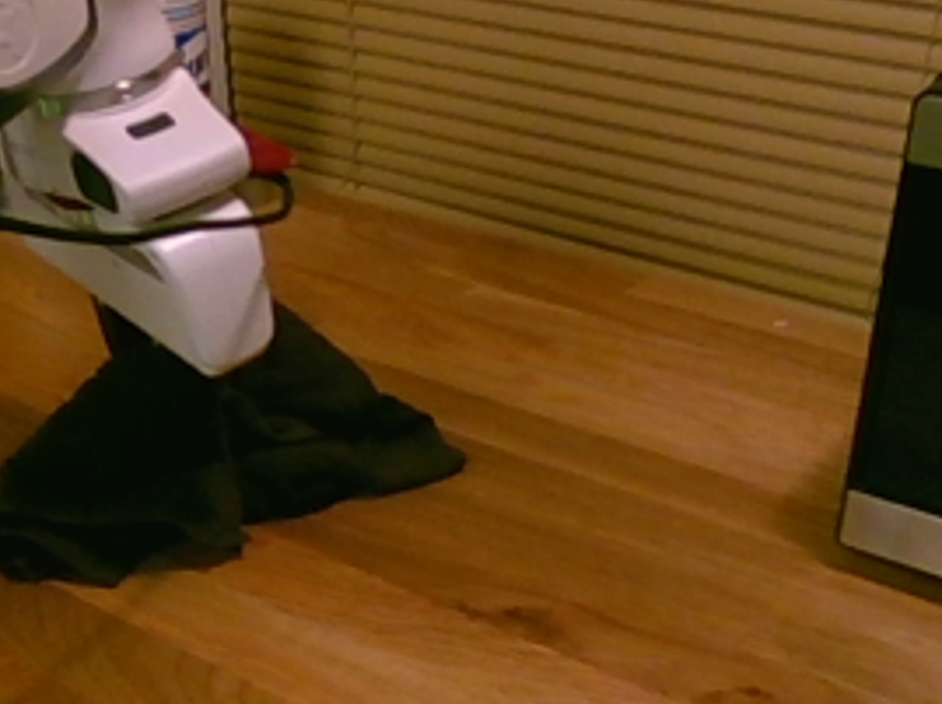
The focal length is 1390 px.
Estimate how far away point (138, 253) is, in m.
0.640
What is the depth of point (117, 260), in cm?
65.8
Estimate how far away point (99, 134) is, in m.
0.597
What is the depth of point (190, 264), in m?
0.601
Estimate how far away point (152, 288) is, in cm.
63.9
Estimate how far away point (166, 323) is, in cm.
64.4
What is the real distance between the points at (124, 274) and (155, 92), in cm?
8.9
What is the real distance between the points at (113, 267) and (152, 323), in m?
0.035
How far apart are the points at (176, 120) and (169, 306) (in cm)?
8.2
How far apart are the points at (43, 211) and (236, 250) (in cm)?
15.1
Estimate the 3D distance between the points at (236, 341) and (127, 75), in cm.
12.4
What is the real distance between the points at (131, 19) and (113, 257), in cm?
11.3
